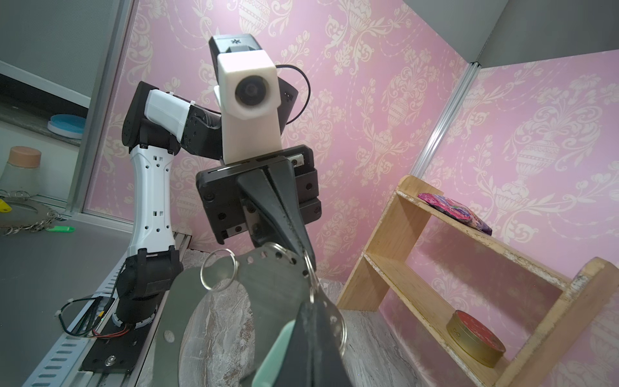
From where the picture was taken, the mint-green tag at [278, 349] is about 69 millimeters away.
The photo places the point at [353, 108] at a depth of 766 millimeters.
Of the pair the point at [367, 197] and the point at [493, 180], the one farther out is the point at [367, 197].
The straight-line distance between the mint-green tag at [278, 349] and the point at [65, 211] is 830 millimeters.
